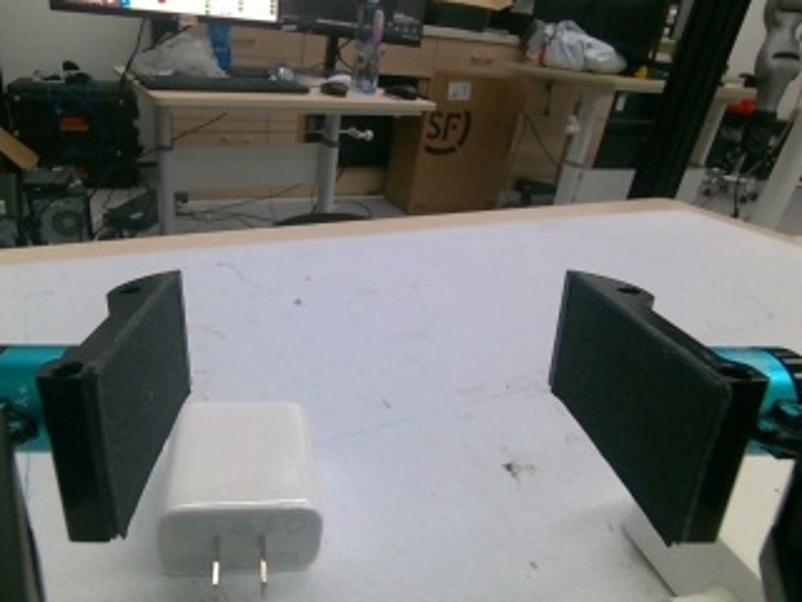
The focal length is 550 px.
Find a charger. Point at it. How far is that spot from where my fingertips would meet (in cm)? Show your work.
Where the fingertips would meet: pixel (370, 337), depth ~ 11.4 cm
Charger: pixel (239, 520), depth ~ 15.0 cm
Ahead = object depth - fingertip depth = 15.0 - 11.4 = 3.6 cm
Right of the fingertips ~ -3.3 cm
Down from the fingertips ~ 5.3 cm
Total distance = sqrt(ahead**2 + right**2 + down**2) = sqrt(3.6**2 + (-3.3)**2 + 5.3**2) = 7.2 cm
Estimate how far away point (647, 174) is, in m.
1.348
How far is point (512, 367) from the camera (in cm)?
28.2
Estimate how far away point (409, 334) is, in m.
0.302
